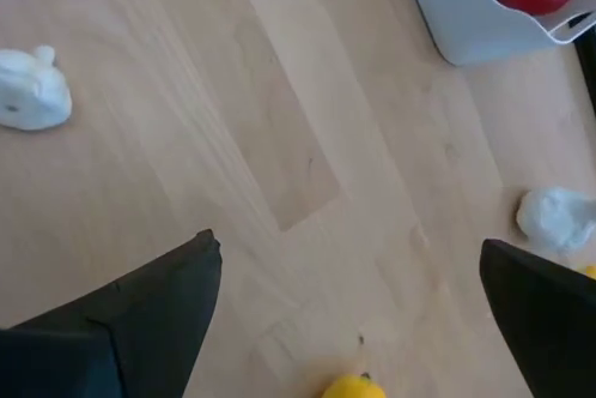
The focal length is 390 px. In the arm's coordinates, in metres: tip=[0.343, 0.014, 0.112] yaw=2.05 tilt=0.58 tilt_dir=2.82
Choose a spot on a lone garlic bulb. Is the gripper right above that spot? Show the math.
Lone garlic bulb: at (18, 90)
Going straight down, the gripper lands at: (246, 223)
Error right in the image ≈ -0.099 m
Error up in the image ≈ 0.056 m
Image right, in the arm's axes = (cos(yaw), sin(yaw)) = (cos(2.05), sin(2.05)) = (-0.461, 0.887)
Image up, in the arm's axes = (-sin(yaw), cos(yaw)) = (-0.887, -0.461)
Move = error right × image right + error up × image up = -0.099 × (-0.461, 0.887) + 0.056 × (-0.887, -0.461) = (-0.004, -0.114) m
Target = tip + move = (0.343, 0.014) + (-0.004, -0.114) = (0.339, -0.100) m
Length of the move = √((-0.004)² + (-0.114)²) = 0.114 m
Lined up (within 0.02 m)? 0.114 ≥ 0.02, so no
